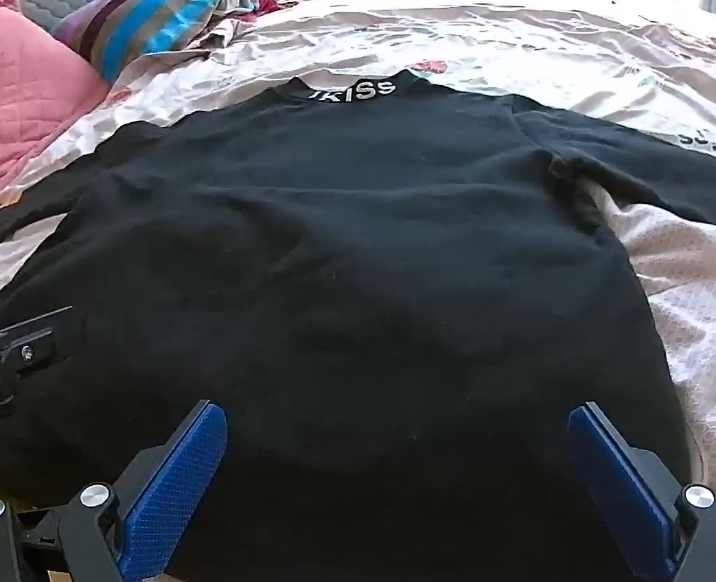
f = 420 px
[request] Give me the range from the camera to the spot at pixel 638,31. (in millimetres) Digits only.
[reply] 546
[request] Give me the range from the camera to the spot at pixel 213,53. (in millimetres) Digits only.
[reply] 675
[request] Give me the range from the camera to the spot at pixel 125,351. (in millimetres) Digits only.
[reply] 196
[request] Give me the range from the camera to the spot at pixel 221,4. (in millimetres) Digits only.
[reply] 830
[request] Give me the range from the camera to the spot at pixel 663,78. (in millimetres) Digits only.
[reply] 407
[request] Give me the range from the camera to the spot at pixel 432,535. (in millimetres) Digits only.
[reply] 124
